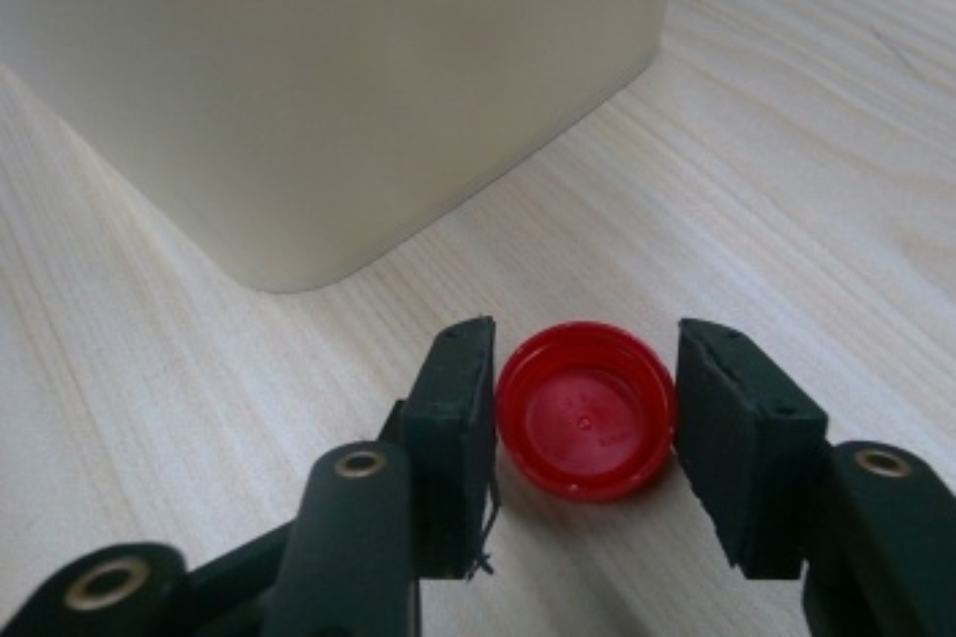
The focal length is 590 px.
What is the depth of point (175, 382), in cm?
12.6
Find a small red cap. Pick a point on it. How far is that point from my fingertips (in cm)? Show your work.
Where the fingertips would meet: at (582, 360), depth ~ 11.2 cm
Small red cap: at (586, 398), depth ~ 9.5 cm
Ahead = object depth - fingertip depth = 9.5 - 11.2 = -1.7 cm
Right of the fingertips ~ -0.1 cm
Down from the fingertips ~ 0.5 cm
Total distance = sqrt(ahead**2 + right**2 + down**2) = sqrt((-1.7)**2 + (-0.1)**2 + 0.5**2) = 1.8 cm
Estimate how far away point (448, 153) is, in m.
0.13
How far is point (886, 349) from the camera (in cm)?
12.1
